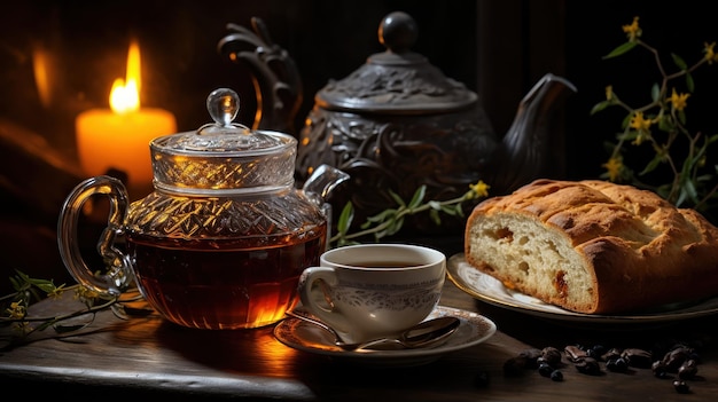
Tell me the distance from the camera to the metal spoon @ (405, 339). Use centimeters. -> 105
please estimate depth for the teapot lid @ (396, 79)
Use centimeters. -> 138
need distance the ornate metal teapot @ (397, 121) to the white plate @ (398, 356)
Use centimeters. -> 37
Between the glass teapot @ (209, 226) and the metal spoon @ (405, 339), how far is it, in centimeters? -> 15
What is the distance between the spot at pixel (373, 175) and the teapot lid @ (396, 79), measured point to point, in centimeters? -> 9
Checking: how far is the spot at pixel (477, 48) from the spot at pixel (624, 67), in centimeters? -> 14
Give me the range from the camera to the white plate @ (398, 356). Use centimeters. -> 102
